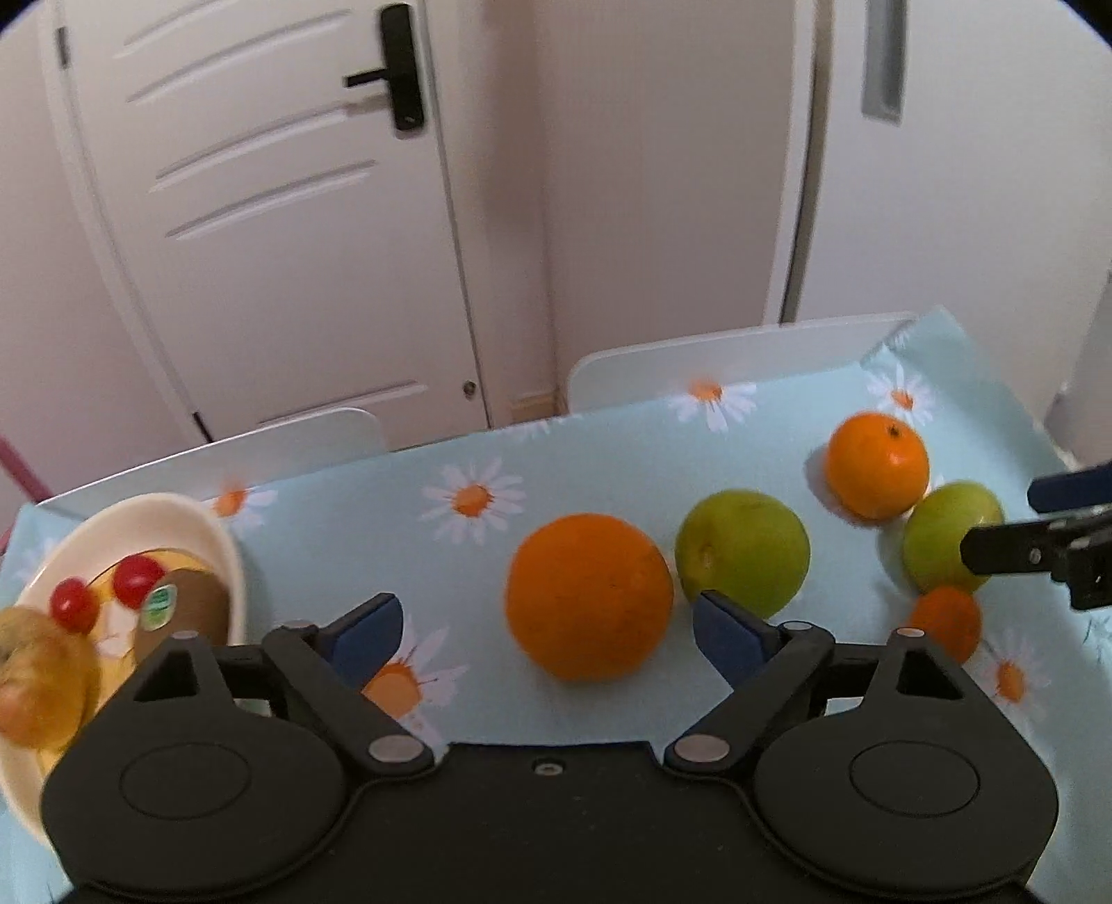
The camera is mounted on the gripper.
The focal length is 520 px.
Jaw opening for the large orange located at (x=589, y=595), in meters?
0.060

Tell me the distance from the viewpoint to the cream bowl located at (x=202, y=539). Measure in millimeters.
218

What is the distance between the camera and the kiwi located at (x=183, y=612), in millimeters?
168

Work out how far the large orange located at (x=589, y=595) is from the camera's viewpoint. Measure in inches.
6.5

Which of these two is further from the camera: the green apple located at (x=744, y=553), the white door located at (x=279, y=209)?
white door

